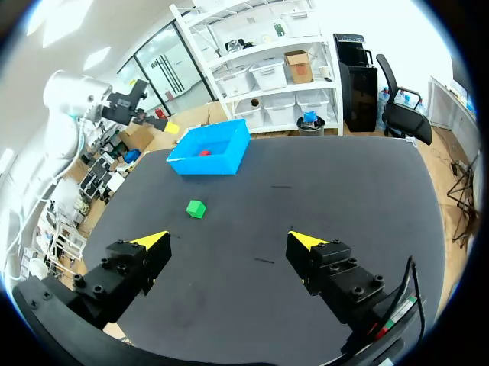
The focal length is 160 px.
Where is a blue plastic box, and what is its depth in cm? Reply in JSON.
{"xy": [215, 162], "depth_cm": 40.2}
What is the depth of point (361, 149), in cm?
31.0
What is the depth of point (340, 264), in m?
0.06
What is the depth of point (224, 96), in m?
1.54
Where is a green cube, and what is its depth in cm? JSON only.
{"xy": [196, 208], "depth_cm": 35.3}
